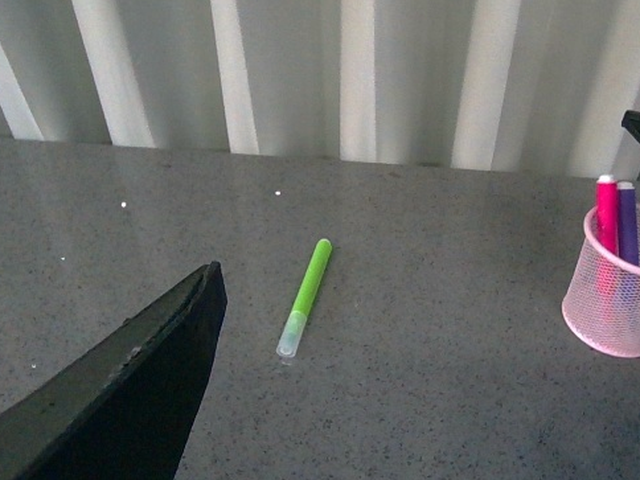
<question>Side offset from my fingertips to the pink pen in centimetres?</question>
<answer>16.8 cm right</answer>
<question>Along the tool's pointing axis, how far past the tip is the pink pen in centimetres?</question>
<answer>28.1 cm</answer>
